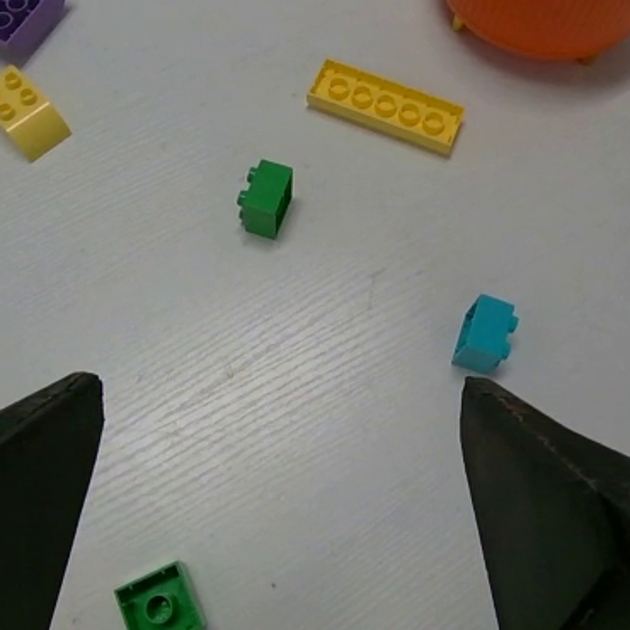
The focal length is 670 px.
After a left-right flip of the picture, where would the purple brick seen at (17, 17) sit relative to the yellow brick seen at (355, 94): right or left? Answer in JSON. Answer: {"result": "right"}
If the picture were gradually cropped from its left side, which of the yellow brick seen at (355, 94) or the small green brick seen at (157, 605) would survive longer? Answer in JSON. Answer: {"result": "the yellow brick"}
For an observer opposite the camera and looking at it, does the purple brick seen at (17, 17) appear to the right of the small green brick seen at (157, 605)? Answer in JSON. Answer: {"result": "yes"}
